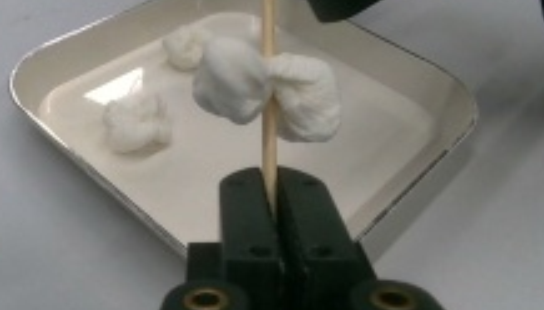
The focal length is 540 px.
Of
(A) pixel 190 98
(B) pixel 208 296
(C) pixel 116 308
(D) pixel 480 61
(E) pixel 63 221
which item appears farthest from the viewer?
(D) pixel 480 61

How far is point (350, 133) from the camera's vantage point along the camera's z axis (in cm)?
23.5

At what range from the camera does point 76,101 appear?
8.83 inches

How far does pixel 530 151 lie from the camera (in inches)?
9.74

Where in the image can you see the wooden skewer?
(265, 33)

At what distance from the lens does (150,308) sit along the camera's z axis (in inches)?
6.41

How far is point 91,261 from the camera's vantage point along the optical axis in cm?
17.1

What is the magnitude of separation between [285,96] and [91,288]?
99 millimetres

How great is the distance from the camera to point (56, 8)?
0.909 feet

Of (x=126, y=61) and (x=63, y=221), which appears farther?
(x=126, y=61)

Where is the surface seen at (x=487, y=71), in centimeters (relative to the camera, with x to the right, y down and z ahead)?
(10.8, -4.2, 29.1)

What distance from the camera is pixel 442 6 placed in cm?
33.6

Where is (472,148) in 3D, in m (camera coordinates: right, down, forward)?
(0.085, -0.002, 0.244)

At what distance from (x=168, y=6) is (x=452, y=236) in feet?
0.545

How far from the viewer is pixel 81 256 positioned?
0.172 meters

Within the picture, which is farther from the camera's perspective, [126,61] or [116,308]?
[126,61]

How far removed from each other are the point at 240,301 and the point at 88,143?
0.512ft
